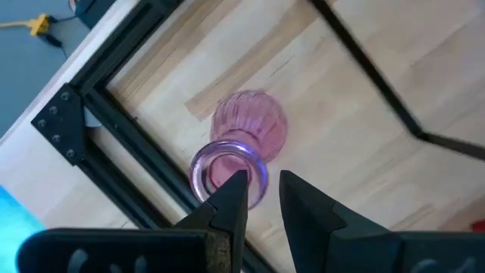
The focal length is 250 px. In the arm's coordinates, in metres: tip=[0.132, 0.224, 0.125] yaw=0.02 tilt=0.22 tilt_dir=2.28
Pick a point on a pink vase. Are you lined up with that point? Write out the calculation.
Pink vase: at (245, 154)
Where the gripper would land: (266, 181)
Offset right in the picture ~ -0.009 m
Offset up in the picture ~ 0.013 m
Picture right, in the arm's axes = (cos(yaw), sin(yaw)) = (cos(0.02), sin(0.02)) = (1.000, 0.020)
Picture up, in the arm's axes = (-sin(yaw), cos(yaw)) = (-0.020, 1.000)
Move = offset right * picture right + offset up * picture up = -0.009 * (1.000, 0.020) + 0.013 * (-0.020, 1.000) = (-0.009, 0.013) m
Target = tip + move = (0.132, 0.224) + (-0.009, 0.013) = (0.123, 0.237) m
Length of the move = sqrt((-0.009)**2 + 0.013**2) = 0.016 m
Lined up (within 0.02 m)? 0.016 < 0.02, so yes
